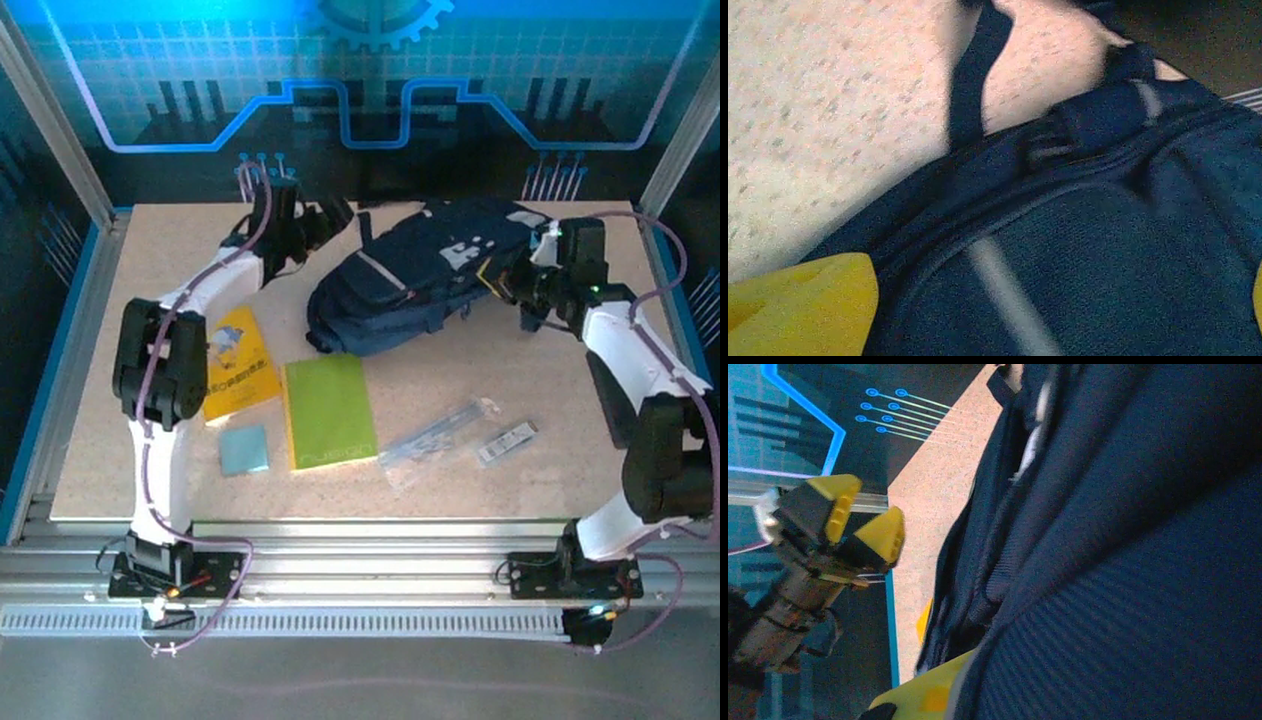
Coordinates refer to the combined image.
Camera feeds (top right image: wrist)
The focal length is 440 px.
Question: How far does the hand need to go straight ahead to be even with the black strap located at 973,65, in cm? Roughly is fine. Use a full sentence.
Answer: In the pointing direction, the distance still to close between the jaws and the black strap located at 973,65 is 19 cm.

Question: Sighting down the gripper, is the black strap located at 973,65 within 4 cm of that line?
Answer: No.

